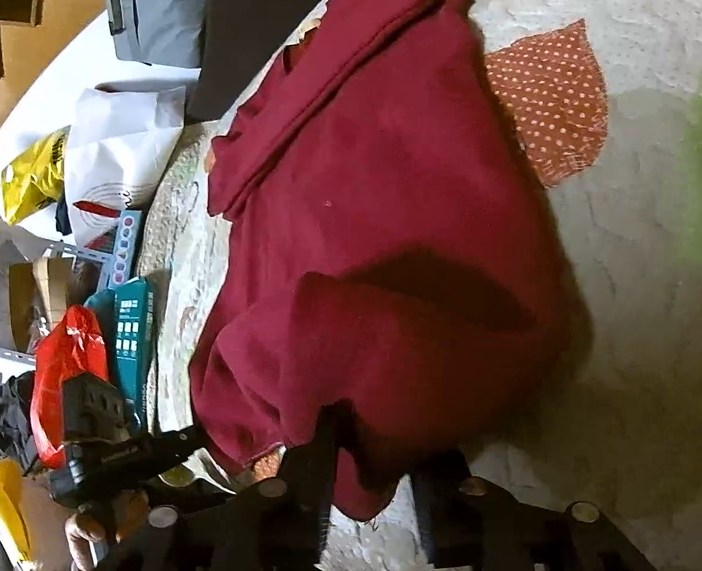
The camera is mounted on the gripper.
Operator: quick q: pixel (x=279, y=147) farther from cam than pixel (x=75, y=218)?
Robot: no
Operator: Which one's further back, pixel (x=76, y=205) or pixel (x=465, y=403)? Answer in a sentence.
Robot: Pixel (x=76, y=205) is more distant.
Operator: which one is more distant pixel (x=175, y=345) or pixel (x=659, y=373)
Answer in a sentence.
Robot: Pixel (x=175, y=345) lies farther out.
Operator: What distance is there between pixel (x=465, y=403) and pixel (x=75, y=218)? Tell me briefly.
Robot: Around 99.9 cm.
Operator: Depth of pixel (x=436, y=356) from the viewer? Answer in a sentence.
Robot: I'd estimate 10.7 cm.
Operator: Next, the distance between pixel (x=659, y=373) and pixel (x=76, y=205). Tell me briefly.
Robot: About 104.2 cm, straight-line.
